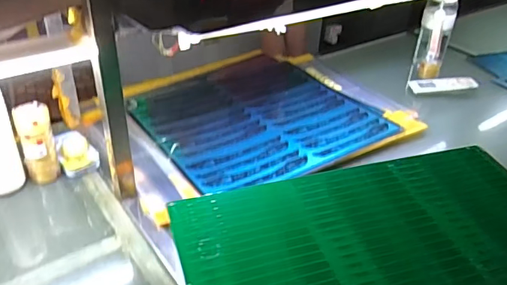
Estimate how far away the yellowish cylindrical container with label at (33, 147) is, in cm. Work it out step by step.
Endpoints: (27, 102), (49, 183)
Real size ≈ 14.0 cm
Size in the image = √((49 - 27)² + (183 - 102)²) = 84 px
Focal length ≈ 470 px
Depth = focal length · real size / size in the image = 470 · 14.0 / 84 = 78.3 cm
